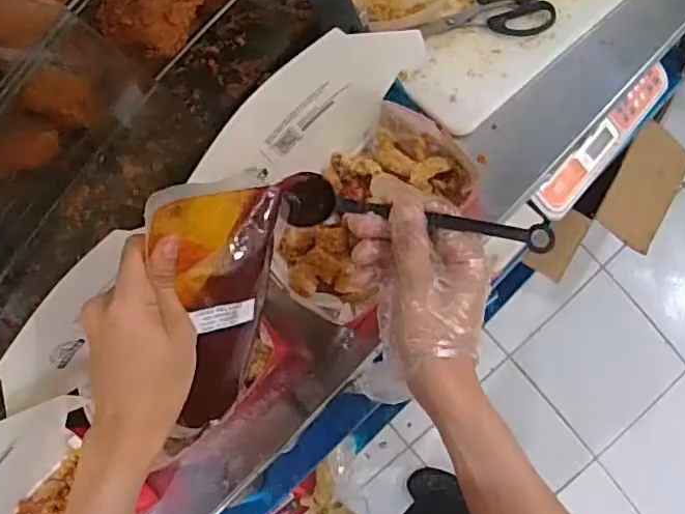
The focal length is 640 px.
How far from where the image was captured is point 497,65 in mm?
609

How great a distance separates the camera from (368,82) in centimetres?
54.1

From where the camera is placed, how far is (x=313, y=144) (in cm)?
55.7

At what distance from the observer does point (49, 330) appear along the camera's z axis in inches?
19.49

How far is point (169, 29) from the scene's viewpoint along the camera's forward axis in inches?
17.54

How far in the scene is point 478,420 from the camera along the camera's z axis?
0.409 meters

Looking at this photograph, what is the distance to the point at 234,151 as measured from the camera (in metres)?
0.486

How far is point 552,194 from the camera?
87.7 cm

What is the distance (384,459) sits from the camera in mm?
1363
